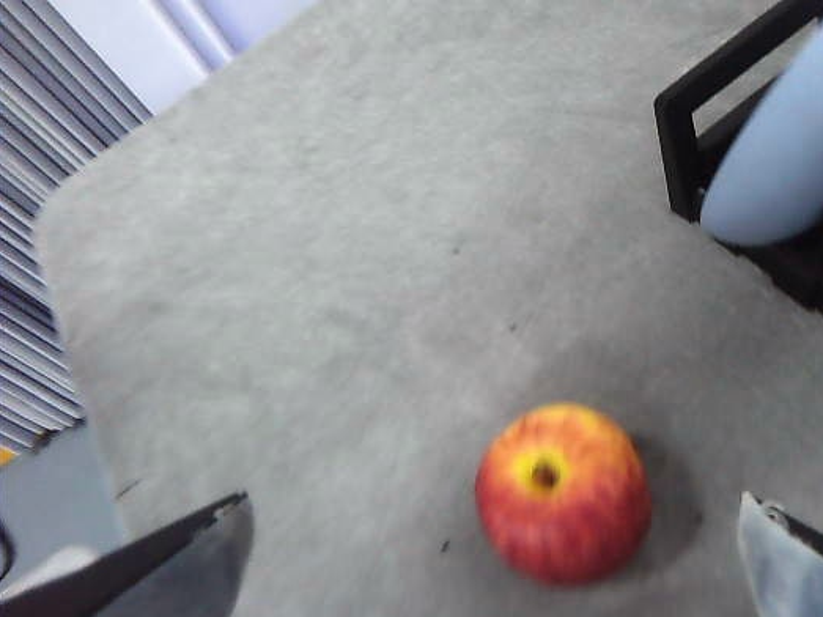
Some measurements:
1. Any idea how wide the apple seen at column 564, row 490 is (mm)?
67 millimeters
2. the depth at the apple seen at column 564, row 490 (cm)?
26.9 centimeters
